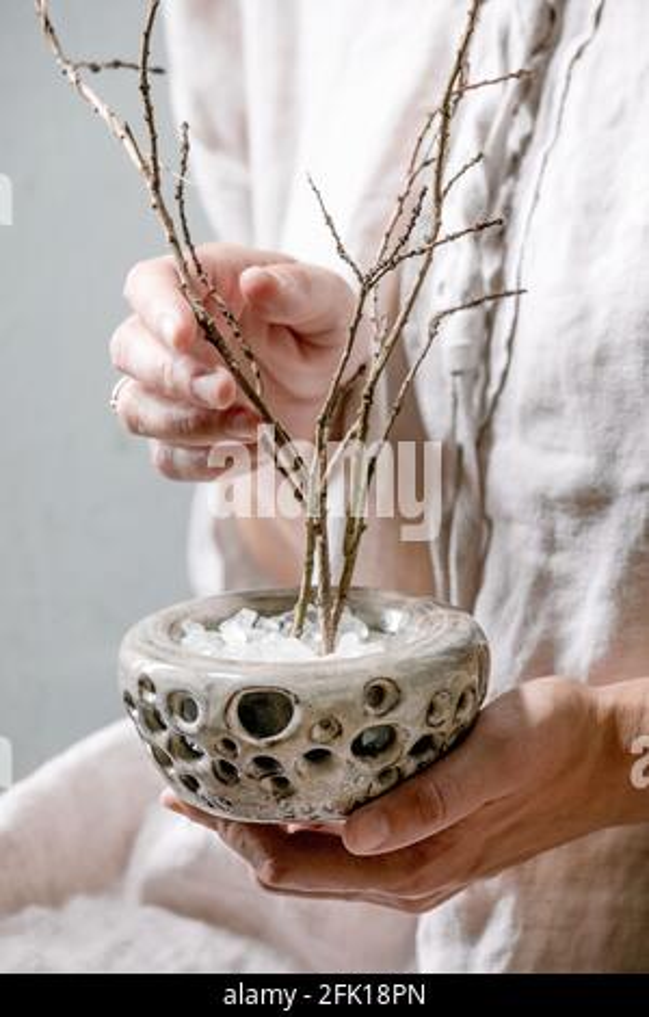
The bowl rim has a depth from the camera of 79 cm.
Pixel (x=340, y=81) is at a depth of 113 cm.
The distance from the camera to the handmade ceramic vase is 78 cm.
